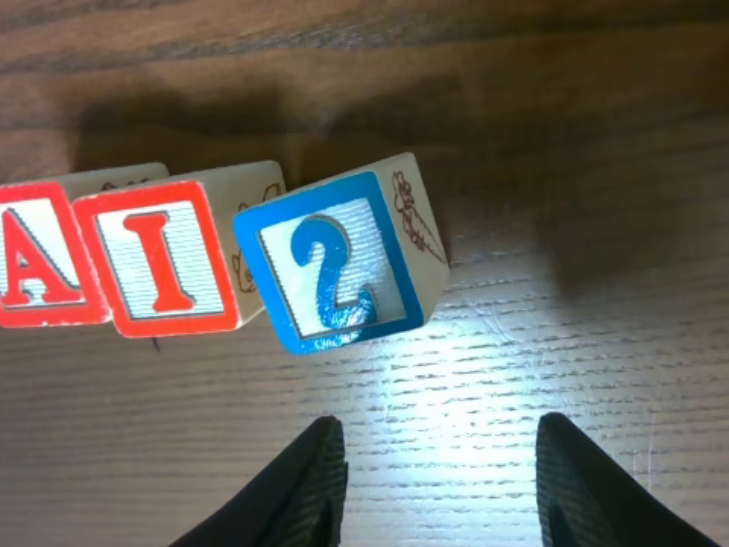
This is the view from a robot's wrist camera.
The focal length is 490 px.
1. What's the horizontal offset of the cube near (15, 227) from the tool tip in this view in cm?
Left: 8.3 cm.
2. Exercise: find the lateral displacement from the fingertips to the block near (339, 242). Give it in cm.
Left: 1.6 cm.
3. In the gripper's own coordinates, how far up or down is the block near (339, 242) from its approach axis in cm?
Up: 4.0 cm.
4. How far must the end effector move forward until its tips are level with the block near (339, 242) in cm?
0.8 cm.
